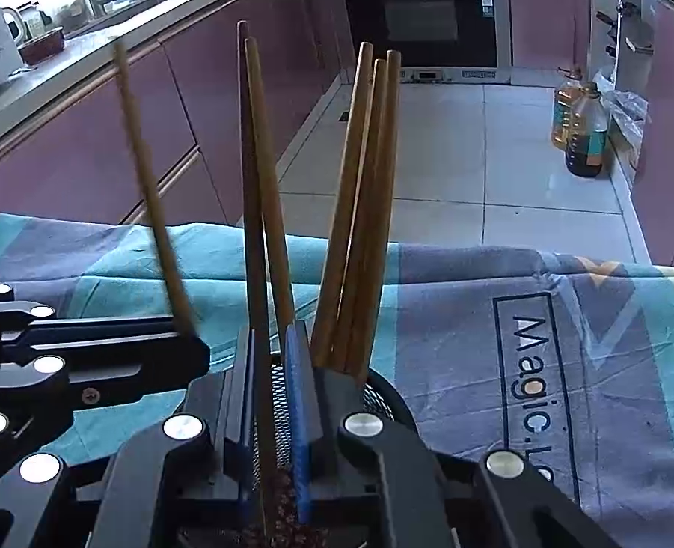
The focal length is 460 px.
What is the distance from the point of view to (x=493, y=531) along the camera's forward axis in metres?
0.061

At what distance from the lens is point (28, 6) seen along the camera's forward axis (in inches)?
39.82

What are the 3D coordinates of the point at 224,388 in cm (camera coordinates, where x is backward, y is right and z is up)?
(-9.4, -2.3, -2.5)

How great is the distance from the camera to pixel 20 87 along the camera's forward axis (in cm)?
67.1

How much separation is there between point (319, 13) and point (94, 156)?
157.3 cm

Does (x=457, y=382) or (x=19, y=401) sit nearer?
(x=19, y=401)

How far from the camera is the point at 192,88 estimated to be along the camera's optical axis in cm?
108.2

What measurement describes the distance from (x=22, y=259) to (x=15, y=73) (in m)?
0.670

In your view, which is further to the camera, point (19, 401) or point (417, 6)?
point (417, 6)

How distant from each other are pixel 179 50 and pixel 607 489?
1.179 meters

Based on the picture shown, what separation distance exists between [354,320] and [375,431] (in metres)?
0.068

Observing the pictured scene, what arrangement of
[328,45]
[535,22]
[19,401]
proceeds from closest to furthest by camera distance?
[19,401], [535,22], [328,45]

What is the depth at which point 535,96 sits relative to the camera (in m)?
1.921

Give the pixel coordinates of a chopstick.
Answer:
(254,218)

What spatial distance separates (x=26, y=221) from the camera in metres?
0.444

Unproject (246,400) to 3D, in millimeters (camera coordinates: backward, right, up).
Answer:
(-91, -18, -26)

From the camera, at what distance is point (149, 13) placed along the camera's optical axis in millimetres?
959

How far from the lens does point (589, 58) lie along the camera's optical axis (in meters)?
1.566
